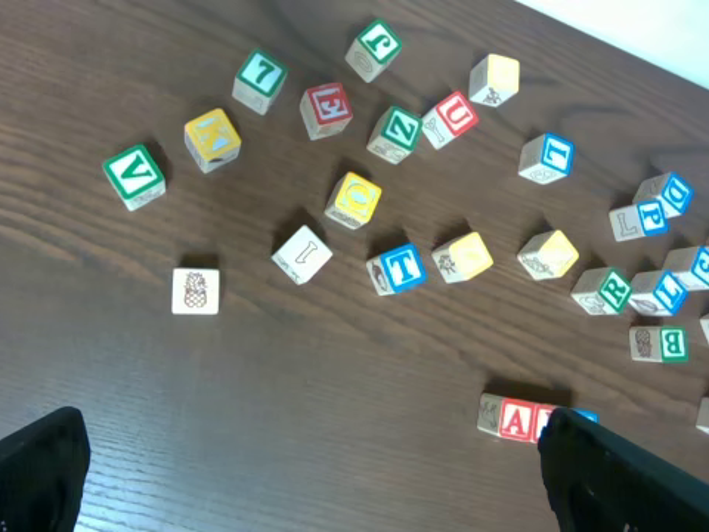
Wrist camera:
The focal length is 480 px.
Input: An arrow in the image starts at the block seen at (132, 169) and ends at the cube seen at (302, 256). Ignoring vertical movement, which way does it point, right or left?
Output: right
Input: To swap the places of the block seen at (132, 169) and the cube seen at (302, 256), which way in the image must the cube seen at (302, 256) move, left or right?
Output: left
